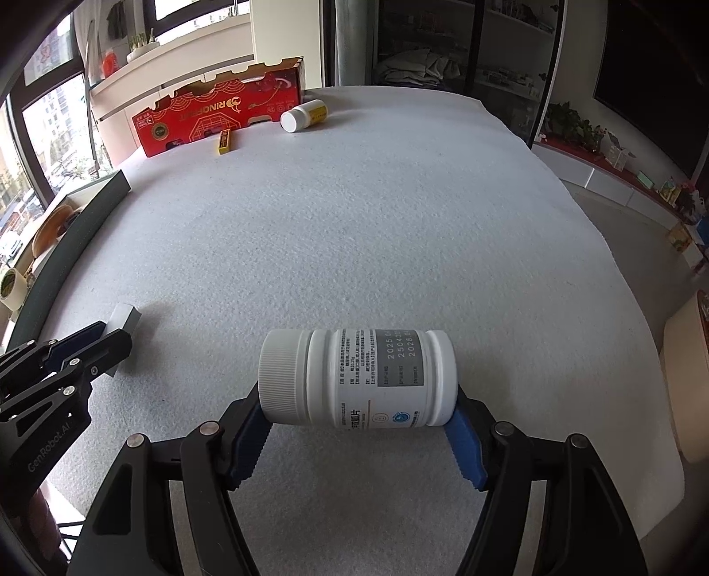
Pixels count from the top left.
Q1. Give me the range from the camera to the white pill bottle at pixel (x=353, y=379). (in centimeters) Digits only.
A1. 8.7

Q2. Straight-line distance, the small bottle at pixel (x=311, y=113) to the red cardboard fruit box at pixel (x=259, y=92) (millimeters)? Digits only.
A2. 101

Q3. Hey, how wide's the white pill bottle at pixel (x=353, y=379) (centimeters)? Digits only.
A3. 3.7

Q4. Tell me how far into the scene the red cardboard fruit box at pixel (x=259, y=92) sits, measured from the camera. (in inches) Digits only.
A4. 11.5

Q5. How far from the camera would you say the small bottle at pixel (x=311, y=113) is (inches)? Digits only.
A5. 11.4

